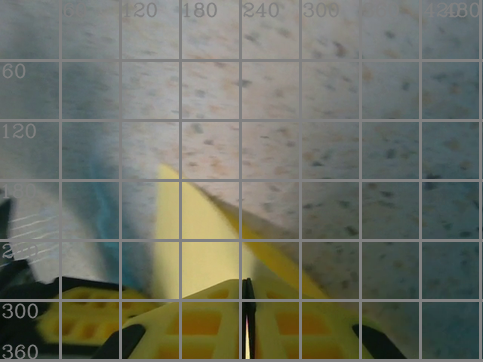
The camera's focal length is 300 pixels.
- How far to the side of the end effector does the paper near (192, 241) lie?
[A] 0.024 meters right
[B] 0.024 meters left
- B
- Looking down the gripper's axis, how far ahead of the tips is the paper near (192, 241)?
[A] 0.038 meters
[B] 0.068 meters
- A
